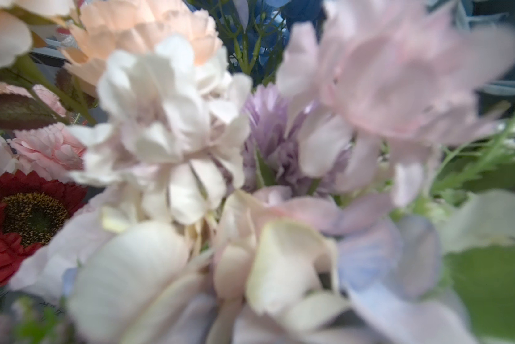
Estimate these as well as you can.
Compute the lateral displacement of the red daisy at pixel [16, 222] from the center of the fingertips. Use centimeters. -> Maybe 16.9cm left.
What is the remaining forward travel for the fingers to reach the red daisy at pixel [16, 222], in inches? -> Estimated 2.9in.
